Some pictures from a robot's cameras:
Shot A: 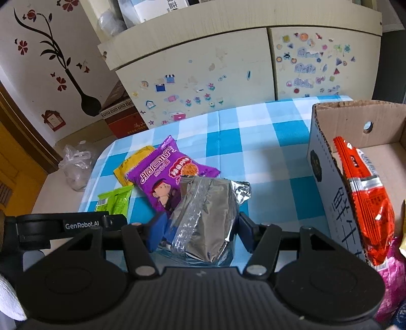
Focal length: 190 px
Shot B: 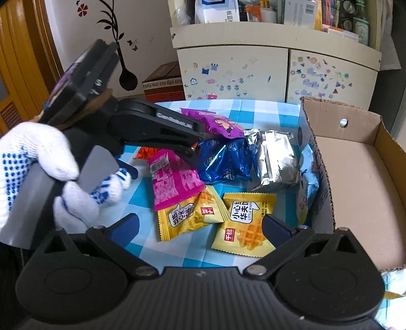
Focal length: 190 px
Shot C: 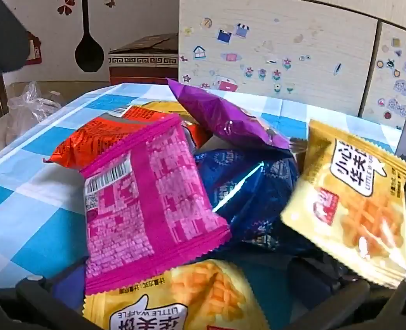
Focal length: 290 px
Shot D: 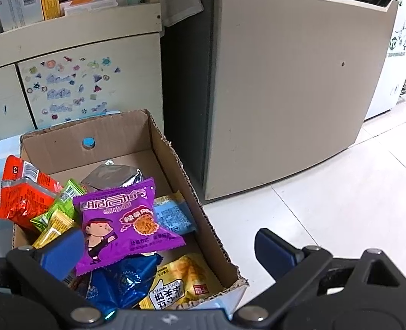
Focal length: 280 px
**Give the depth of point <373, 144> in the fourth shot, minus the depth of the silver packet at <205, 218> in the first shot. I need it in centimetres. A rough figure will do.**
84 cm.

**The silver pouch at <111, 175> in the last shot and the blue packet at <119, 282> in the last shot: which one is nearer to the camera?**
The blue packet.

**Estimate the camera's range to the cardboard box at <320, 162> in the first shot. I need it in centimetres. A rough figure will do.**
Approximately 17 cm.

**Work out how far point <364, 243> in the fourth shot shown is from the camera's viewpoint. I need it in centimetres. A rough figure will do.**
Approximately 65 cm.

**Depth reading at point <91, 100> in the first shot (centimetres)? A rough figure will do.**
Approximately 81 cm.

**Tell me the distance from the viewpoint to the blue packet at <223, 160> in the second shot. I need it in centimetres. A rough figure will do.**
Approximately 25 cm.

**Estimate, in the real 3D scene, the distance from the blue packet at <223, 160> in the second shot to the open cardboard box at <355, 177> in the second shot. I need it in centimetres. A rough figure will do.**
Approximately 21 cm.

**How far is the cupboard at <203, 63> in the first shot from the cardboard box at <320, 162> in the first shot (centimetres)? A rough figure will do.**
Approximately 23 cm.

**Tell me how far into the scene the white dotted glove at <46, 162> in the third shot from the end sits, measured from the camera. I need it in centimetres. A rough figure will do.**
Approximately 10 cm.

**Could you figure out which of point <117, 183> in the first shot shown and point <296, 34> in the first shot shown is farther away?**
Point <117, 183> in the first shot shown.

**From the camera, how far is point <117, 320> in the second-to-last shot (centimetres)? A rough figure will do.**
Approximately 11 cm.

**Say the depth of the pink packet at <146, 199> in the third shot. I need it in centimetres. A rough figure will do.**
Approximately 14 cm.

